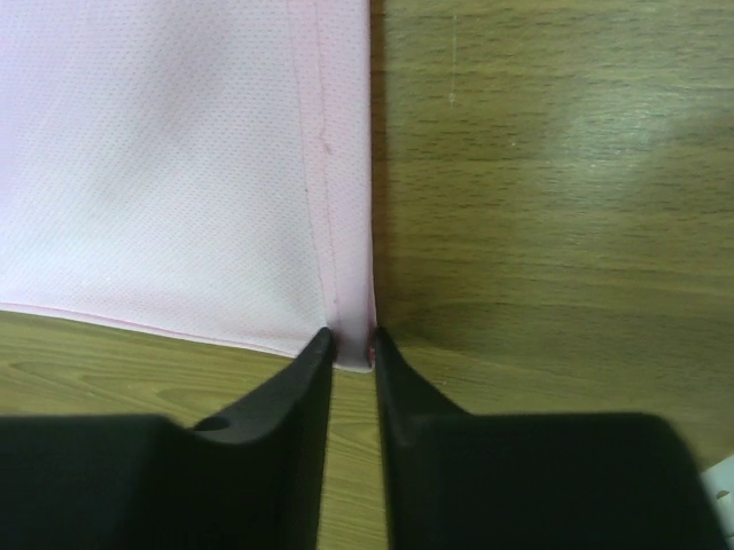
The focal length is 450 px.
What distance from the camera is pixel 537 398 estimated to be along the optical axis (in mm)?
151

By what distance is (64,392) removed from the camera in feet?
0.785

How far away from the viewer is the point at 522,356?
142mm

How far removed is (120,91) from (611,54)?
11.7cm

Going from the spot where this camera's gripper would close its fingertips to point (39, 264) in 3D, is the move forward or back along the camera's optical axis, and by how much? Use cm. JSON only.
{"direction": "forward", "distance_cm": 2.2}

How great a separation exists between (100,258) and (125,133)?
0.184 ft

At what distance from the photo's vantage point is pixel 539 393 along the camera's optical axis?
150mm

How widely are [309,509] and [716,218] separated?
0.109m

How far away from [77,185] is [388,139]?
10.3cm

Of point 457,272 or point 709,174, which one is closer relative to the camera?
point 709,174

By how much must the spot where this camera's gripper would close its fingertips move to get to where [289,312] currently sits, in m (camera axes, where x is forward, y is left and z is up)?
(0.002, 0.021, 0.008)

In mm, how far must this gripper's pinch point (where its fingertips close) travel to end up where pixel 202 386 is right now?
91

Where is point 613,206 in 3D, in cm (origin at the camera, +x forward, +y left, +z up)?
(10.5, -5.7, 1.7)

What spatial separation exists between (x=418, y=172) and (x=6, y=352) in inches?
9.34

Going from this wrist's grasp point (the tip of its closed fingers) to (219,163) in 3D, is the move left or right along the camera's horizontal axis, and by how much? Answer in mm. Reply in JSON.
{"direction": "left", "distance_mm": 36}

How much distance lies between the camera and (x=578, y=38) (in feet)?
0.285

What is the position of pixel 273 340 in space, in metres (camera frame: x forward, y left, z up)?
(0.164, 0.035, -0.023)

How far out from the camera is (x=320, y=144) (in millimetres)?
113

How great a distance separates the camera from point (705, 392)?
132mm

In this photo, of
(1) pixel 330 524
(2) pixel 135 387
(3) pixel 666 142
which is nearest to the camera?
(3) pixel 666 142

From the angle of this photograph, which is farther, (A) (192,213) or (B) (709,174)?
(A) (192,213)

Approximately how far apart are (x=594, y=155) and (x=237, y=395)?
0.544 ft

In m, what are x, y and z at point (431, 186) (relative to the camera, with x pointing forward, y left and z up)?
(0.114, -0.016, 0.023)

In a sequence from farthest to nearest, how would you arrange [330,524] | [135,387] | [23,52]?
[330,524]
[135,387]
[23,52]

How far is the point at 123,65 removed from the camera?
11.3 centimetres

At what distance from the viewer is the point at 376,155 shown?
0.369 feet
